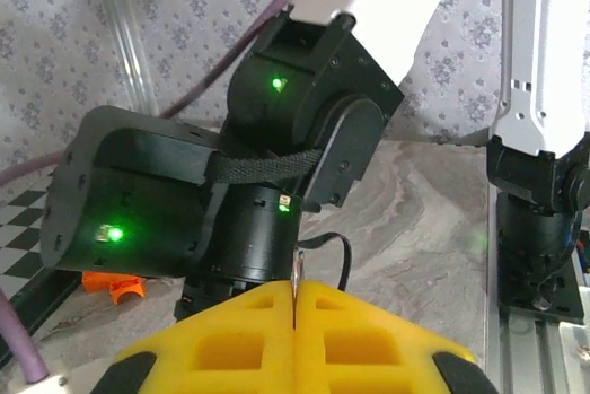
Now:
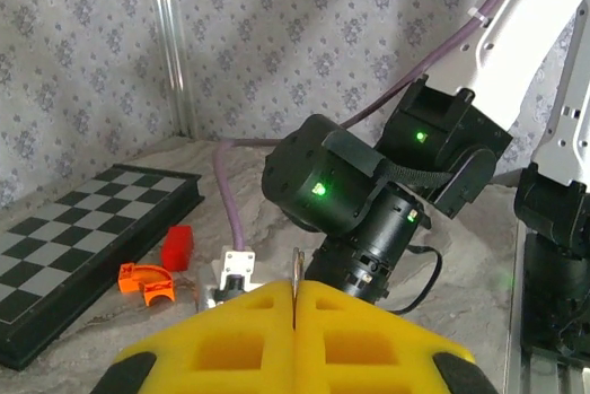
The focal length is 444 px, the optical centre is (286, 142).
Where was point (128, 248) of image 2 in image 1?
hidden
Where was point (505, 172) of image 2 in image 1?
[474, 131]
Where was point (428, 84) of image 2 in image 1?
moved
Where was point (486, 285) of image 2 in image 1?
[461, 248]
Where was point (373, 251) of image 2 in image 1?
moved
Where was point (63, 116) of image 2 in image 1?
[10, 112]
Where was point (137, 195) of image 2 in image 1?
hidden
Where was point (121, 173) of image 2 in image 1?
hidden
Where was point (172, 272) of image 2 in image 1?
hidden
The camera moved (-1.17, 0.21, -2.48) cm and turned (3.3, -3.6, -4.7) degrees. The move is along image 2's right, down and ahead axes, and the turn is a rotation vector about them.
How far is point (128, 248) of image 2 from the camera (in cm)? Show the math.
In image 1: hidden, so can't triangulate
Depth ≈ 56.5 cm
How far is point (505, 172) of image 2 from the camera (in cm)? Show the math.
In image 1: (474, 131)
Lens distortion: small
With the camera's turn undone = (474, 131) rotated by (-3.3, 3.6, 4.7) degrees = (507, 174)
Shift in x = 507 − 505 = 2 px, too small to triangulate
Depth ≈ 77.4 cm
